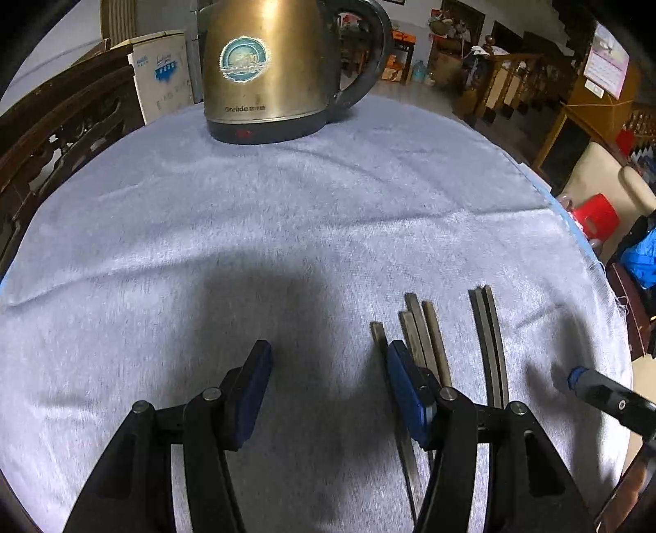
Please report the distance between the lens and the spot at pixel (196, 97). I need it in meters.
1.715
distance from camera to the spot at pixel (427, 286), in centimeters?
15.7
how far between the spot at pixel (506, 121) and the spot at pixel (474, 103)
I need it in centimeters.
43.2
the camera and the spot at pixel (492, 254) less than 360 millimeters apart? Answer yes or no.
Yes.
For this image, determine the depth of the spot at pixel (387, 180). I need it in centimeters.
21.6
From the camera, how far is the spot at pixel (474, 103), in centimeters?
196.7
